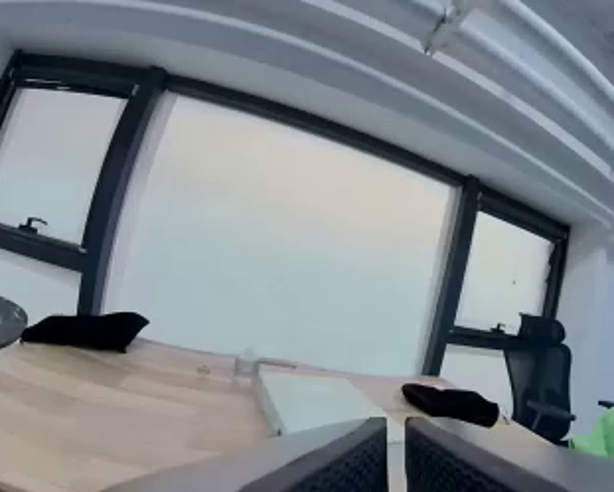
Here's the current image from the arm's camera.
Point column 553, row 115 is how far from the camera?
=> 38 in.
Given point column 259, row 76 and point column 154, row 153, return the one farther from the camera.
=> Point column 154, row 153.
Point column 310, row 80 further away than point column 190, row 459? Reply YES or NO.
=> YES.
